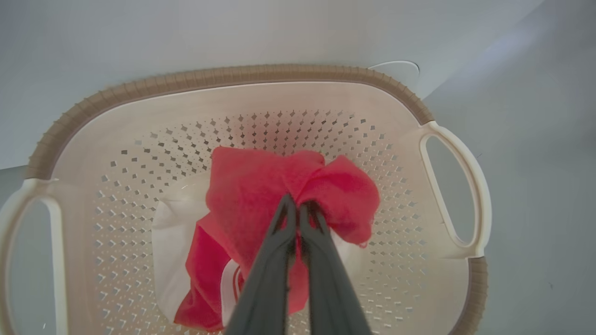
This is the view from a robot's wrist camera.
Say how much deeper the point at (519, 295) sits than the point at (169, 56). Approx. 22.2 cm.
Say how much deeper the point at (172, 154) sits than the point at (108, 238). Approx. 5.7 cm.
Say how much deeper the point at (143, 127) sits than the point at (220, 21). Approx. 4.7 cm.
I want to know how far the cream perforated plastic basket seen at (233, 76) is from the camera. Approx. 16.9 cm.
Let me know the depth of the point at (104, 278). Approx. 15.2 cm.
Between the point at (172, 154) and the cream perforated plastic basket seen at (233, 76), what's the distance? Approx. 10.6 cm.
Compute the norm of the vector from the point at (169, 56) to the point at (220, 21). Approx. 4.8 cm.
